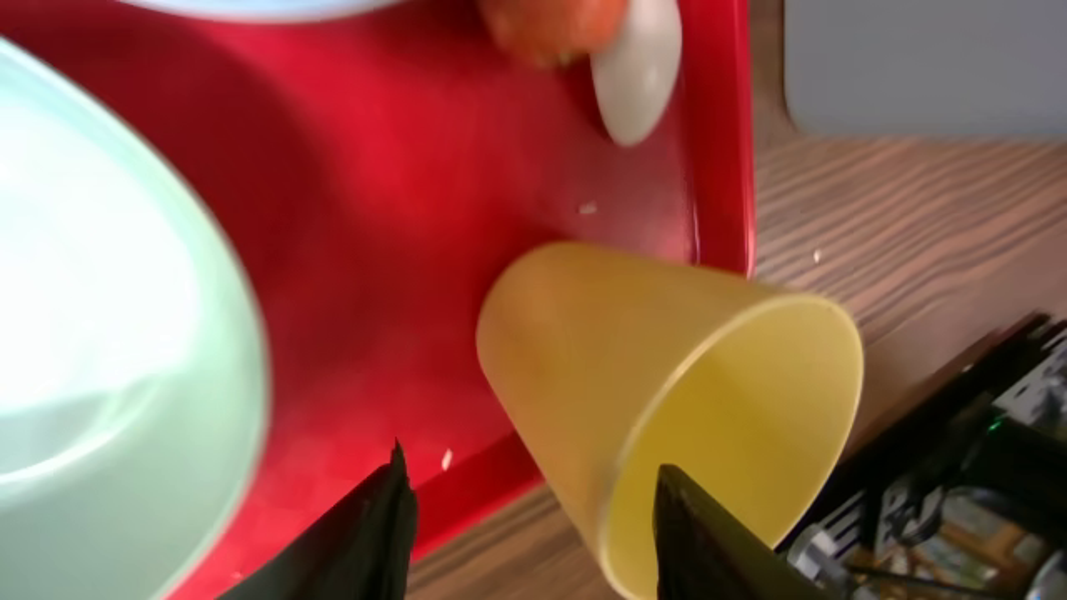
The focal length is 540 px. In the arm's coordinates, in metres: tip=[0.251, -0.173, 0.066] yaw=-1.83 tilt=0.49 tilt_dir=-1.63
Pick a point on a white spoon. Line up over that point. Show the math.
White spoon: pixel (636, 75)
Spot straight below the gripper: (407, 331)
Gap right in the picture ≈ 0.069 m
Gap up in the picture ≈ 0.071 m
Picture right, in the arm's axes = (cos(yaw), sin(yaw)) = (cos(-1.83), sin(-1.83)) = (-0.256, -0.967)
Picture up, in the arm's axes = (-sin(yaw), cos(yaw)) = (0.967, -0.256)
Move = gap right × picture right + gap up × picture up = 0.069 × (-0.256, -0.967) + 0.071 × (0.967, -0.256) = (0.051, -0.085) m
New position = tip + move = (0.251, -0.173) + (0.051, -0.085) = (0.302, -0.258) m
Distance to move = √(0.051² + (-0.085)²) = 0.099 m
Lined up to begin with (within 0.02 m)? 0.099 ≥ 0.02, so no
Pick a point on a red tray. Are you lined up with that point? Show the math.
Red tray: pixel (417, 250)
Spot straight below the gripper: (407, 331)
Gap right in the picture ≈ 0.004 m
Gap up in the picture ≈ 0.024 m
Picture right, in the arm's axes = (cos(yaw), sin(yaw)) = (cos(-1.83), sin(-1.83)) = (-0.256, -0.967)
Picture up, in the arm's axes = (-sin(yaw), cos(yaw)) = (0.967, -0.256)
Move = gap right × picture right + gap up × picture up = 0.004 × (-0.256, -0.967) + 0.024 × (0.967, -0.256) = (0.022, -0.010) m
New position = tip + move = (0.251, -0.173) + (0.022, -0.010) = (0.273, -0.183) m
Distance to move = √(0.022² + (-0.010)²) = 0.024 m
Lined up (within 0.02 m)? 0.024 ≥ 0.02, so no
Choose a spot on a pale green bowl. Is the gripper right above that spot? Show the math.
Pale green bowl: pixel (100, 334)
Spot straight below the gripper: (407, 331)
Gap right in the picture ≈ -0.071 m
Gap up in the picture ≈ 0.014 m
Picture right, in the arm's axes = (cos(yaw), sin(yaw)) = (cos(-1.83), sin(-1.83)) = (-0.256, -0.967)
Picture up, in the arm's axes = (-sin(yaw), cos(yaw)) = (0.967, -0.256)
Move = gap right × picture right + gap up × picture up = -0.071 × (-0.256, -0.967) + 0.014 × (0.967, -0.256) = (0.032, 0.065) m
New position = tip + move = (0.251, -0.173) + (0.032, 0.065) = (0.283, -0.108) m
Distance to move = √(0.032² + 0.065²) = 0.072 m
Lined up (within 0.02 m)? 0.072 ≥ 0.02, so no
